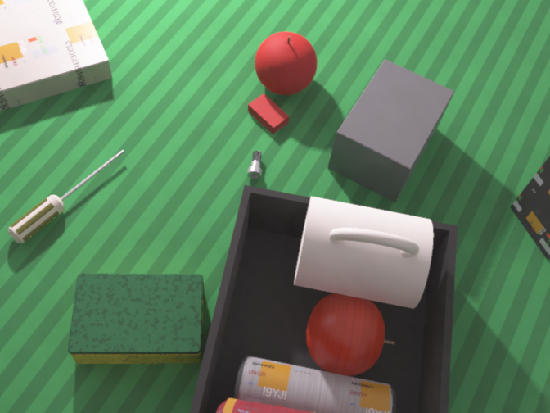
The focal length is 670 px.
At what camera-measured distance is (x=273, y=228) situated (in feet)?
2.192

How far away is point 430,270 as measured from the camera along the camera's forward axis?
25.85 inches

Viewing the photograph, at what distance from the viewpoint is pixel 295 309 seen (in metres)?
0.639

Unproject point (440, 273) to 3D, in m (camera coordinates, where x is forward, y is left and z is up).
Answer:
(0.614, -0.153, -0.061)

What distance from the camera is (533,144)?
0.758 m

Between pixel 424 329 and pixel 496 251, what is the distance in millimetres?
122

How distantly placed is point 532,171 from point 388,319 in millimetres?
250

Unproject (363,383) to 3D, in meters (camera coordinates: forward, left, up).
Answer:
(0.562, -0.075, -0.150)

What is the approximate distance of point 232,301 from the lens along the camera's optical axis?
2.095 feet

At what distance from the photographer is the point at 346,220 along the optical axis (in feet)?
1.794

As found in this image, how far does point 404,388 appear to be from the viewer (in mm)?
609

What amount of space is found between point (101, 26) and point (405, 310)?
48.7 centimetres

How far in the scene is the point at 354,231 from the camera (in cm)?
50.8

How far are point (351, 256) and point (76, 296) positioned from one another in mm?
250

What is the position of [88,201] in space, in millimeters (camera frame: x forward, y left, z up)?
(684, 192, 5)

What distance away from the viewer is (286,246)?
2.202 ft

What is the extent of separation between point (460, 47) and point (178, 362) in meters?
0.512

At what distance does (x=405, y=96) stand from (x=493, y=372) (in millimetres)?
287
